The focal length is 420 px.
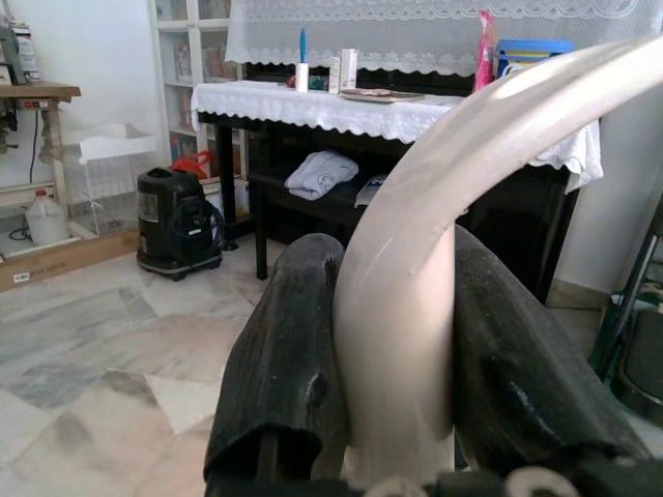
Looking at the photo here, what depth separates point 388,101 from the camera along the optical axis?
125.2 centimetres

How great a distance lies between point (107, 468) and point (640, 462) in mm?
1134

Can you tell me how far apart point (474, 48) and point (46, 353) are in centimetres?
162.8

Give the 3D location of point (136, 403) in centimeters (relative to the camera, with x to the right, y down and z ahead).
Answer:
(-53.6, 43.6, 107.9)

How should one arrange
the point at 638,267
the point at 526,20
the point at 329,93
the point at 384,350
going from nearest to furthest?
the point at 384,350, the point at 638,267, the point at 526,20, the point at 329,93

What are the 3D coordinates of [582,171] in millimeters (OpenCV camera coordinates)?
(594, -164, 1006)

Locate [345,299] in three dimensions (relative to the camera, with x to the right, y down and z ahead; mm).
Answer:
(1, 10, 66)

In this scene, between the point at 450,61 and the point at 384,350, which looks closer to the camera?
the point at 384,350

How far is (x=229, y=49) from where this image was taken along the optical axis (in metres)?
1.78

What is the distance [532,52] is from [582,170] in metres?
0.34

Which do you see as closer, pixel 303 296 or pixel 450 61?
pixel 303 296

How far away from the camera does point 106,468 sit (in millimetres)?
917

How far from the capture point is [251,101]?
152.5 cm

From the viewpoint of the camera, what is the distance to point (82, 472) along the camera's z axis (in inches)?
35.60

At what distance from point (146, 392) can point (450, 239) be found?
1254mm

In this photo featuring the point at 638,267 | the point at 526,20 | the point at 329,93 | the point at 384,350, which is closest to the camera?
the point at 384,350

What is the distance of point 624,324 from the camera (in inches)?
35.77

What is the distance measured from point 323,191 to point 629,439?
1.31 meters

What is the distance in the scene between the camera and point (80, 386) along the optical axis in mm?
1113

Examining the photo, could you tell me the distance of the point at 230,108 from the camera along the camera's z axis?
1585mm

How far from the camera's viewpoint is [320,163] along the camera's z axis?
4.662ft

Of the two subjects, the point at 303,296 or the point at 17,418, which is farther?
the point at 17,418
